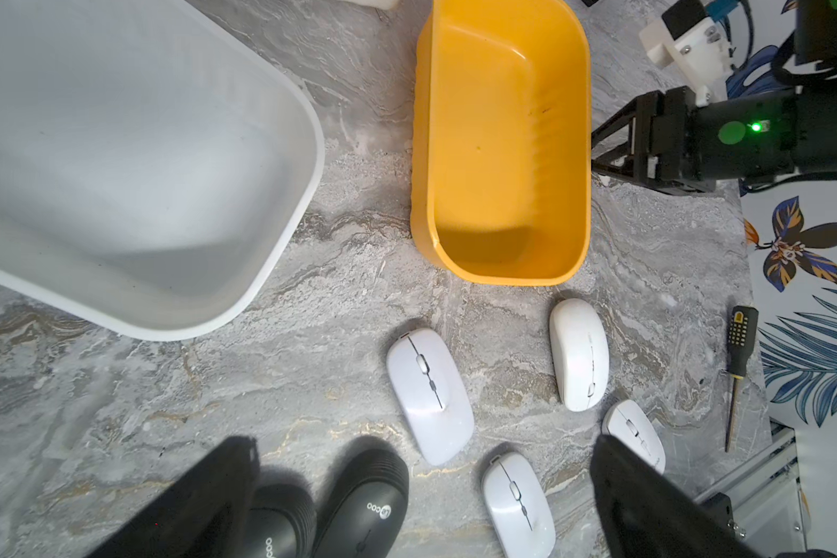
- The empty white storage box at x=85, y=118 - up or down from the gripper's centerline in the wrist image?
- up
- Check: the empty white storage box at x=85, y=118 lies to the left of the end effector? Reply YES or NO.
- YES
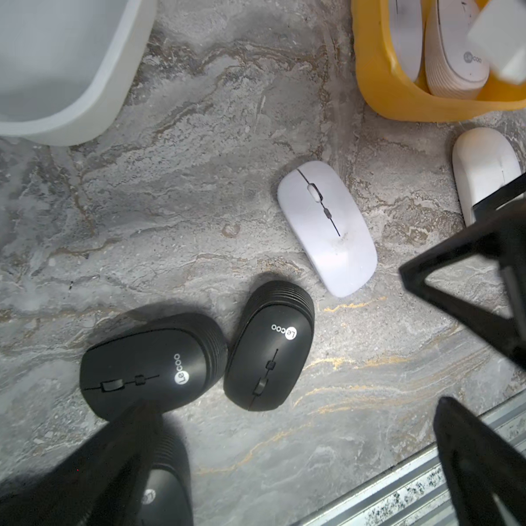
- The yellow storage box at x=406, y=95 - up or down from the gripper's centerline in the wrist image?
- up
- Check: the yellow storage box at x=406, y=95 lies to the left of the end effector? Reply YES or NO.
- NO
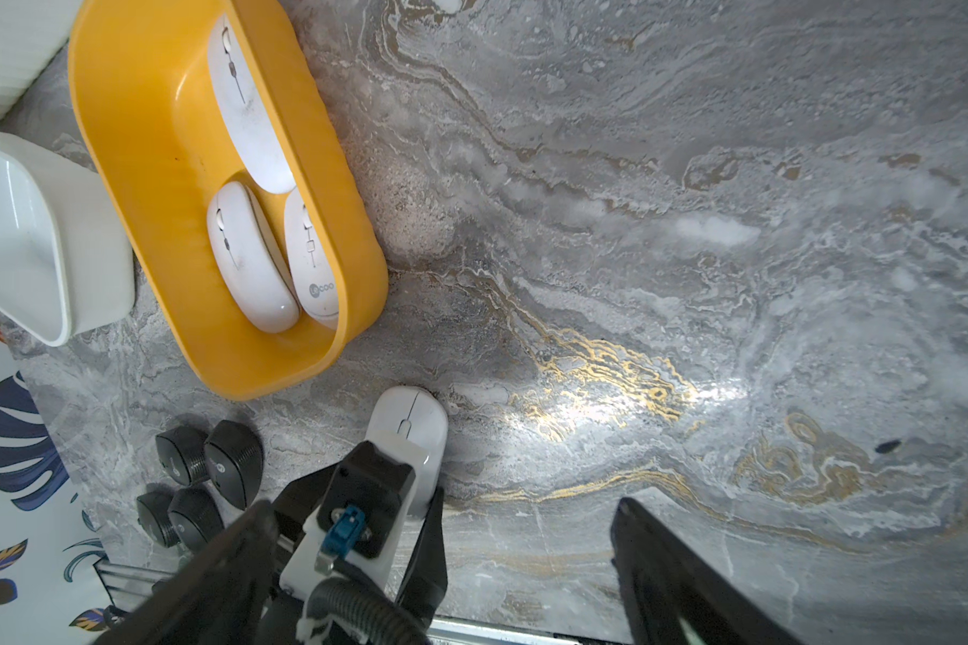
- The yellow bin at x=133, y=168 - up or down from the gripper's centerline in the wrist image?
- up
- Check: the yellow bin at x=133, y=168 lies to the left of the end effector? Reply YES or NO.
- YES
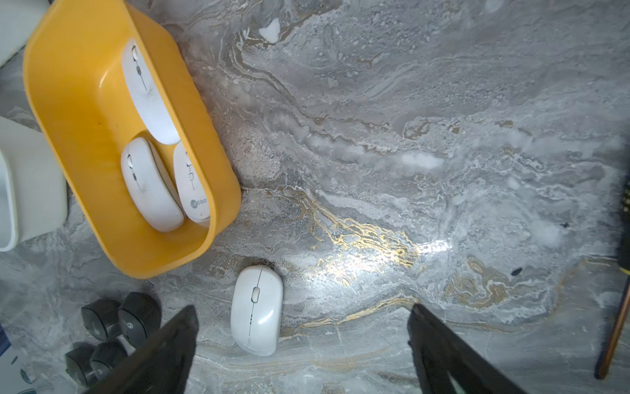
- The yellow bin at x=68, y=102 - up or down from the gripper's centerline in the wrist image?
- up
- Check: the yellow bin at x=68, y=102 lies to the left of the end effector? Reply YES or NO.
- YES
